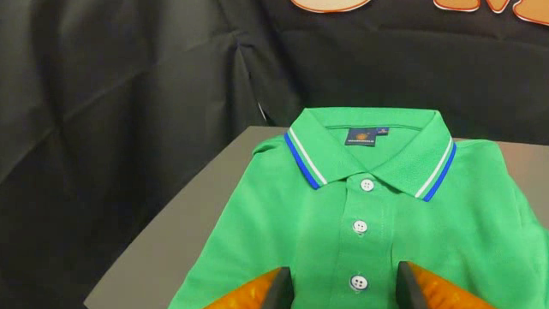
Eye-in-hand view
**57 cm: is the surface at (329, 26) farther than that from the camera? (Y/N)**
Y.

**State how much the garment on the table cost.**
Can't tell its price from the photo.

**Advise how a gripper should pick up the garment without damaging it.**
Pinch a fold of the fabric gently and lift slowly, keeping clear of the buttons.

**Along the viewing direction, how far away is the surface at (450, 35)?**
Approximately 56.5 cm.

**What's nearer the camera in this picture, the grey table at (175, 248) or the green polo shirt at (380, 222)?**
The green polo shirt.

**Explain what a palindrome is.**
A palindrome is a word or phrase that reads the same forwards and backwards.

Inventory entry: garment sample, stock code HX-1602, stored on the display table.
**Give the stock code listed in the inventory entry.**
The stock code is HX-1602.

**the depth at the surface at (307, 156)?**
Approximately 25.5 cm.

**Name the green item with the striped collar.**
It is a polo shirt.

